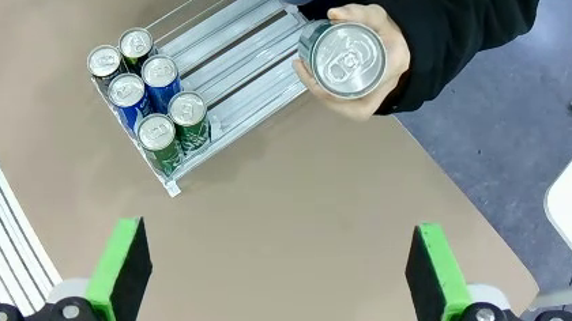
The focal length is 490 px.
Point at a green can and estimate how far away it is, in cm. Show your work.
Position in the image: (157, 138)
Endpoints: (143, 150), (176, 141)
Span in the image = sqrt((176 - 143)^2 + (150 - 141)^2) = 34 px
True span: about 4.6 cm
Depth = focal length * true span / span in the image = 490 * 4.6 / 34 = 66.3 cm
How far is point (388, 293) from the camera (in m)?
0.694
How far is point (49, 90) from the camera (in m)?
0.809
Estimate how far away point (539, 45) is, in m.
1.999
